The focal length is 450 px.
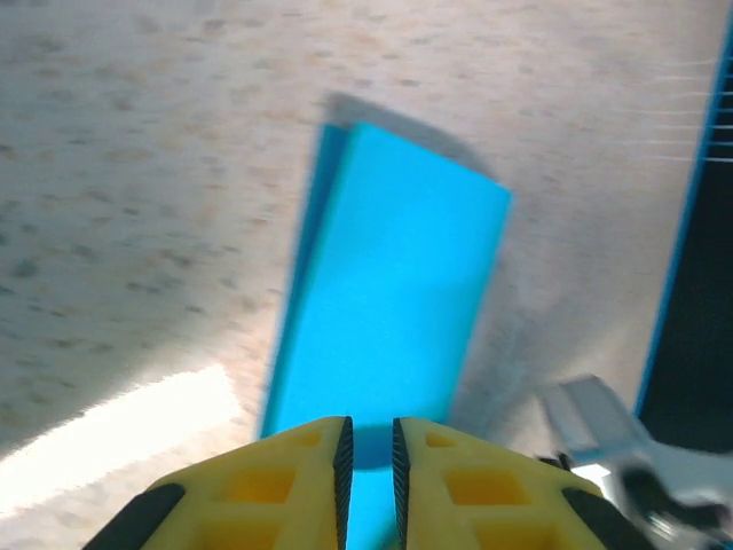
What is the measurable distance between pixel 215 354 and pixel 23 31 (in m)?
0.074

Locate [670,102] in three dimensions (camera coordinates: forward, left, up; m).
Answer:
(0.353, -0.244, 0.138)

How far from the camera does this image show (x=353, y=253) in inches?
5.05

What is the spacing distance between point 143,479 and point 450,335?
109 millimetres

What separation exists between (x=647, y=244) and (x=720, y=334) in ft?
0.772

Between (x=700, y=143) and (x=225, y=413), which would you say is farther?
(x=700, y=143)

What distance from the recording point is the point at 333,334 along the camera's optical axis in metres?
0.132

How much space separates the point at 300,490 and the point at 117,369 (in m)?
0.056

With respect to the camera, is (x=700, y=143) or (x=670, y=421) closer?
(x=700, y=143)

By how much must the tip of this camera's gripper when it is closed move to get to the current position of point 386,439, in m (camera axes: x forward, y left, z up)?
(0.069, -0.006, -0.026)

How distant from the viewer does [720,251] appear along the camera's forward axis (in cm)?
52.0

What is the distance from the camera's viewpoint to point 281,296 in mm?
122

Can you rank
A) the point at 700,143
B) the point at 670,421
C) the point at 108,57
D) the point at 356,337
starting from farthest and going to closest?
the point at 670,421 → the point at 700,143 → the point at 356,337 → the point at 108,57

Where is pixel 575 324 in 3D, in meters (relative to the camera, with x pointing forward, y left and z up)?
(0.308, -0.145, -0.035)

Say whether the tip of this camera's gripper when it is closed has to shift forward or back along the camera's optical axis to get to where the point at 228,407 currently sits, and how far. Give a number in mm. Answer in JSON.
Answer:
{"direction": "forward", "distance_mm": 25}

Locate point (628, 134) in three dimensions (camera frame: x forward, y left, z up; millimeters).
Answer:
(297, -176, 94)

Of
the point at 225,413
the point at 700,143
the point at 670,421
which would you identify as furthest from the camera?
the point at 670,421

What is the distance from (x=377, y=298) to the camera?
0.139 meters

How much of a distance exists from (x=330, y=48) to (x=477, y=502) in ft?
0.355

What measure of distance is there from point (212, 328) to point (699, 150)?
0.560 m

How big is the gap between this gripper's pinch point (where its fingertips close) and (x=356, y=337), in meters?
0.048

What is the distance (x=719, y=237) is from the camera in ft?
1.701

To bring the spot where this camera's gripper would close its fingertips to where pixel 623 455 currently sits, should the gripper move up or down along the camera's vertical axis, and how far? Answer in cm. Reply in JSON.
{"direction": "down", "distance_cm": 2.1}

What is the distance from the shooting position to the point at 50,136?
0.256 feet

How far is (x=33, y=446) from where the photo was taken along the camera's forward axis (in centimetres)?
8.7

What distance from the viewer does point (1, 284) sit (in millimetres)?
78

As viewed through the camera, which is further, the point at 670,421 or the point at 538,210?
the point at 670,421
